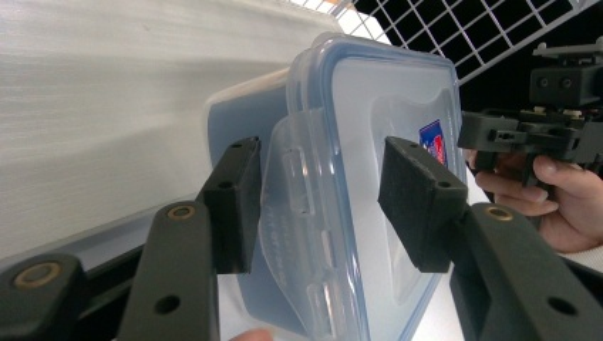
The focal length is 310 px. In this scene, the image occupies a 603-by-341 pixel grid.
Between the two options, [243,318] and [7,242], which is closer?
[7,242]

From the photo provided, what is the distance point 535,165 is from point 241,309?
24.7 centimetres

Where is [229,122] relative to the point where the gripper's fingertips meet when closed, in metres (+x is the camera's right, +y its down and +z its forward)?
(-0.034, -0.015, 0.018)

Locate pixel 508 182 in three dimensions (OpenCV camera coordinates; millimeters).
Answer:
(186, 11, 275)

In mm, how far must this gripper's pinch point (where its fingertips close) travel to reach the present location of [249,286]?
64

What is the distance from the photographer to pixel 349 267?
100 millimetres

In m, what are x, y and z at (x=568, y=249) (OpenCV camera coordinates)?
(0.246, 0.073, 0.283)

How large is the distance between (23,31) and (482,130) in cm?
27.9

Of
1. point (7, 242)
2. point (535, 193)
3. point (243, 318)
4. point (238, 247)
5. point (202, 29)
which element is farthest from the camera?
point (535, 193)

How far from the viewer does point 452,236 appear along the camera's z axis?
0.078 m

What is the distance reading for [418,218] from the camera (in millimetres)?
83

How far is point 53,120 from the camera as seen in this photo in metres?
0.128

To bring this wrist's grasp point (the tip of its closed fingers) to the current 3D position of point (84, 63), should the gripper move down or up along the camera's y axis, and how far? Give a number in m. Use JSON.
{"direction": "up", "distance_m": 0.048}

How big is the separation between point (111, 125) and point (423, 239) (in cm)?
14.3

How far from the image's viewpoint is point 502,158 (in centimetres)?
29.0

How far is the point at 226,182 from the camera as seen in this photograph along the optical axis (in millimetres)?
79

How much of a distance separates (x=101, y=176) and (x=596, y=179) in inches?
13.70

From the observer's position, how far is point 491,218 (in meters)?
0.069

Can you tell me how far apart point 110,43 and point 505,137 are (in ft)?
0.899

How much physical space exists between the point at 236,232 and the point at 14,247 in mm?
85

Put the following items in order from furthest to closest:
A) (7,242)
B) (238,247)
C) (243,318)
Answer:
(243,318)
(7,242)
(238,247)

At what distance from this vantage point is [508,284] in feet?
0.169

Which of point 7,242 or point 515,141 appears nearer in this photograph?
point 7,242

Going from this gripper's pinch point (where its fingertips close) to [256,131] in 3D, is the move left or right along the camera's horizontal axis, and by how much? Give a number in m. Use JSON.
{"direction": "left", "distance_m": 0.021}

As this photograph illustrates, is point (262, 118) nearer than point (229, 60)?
Yes

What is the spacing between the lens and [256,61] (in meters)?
0.254

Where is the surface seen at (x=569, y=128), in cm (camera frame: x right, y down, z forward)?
(20.1, -3.2, 23.0)
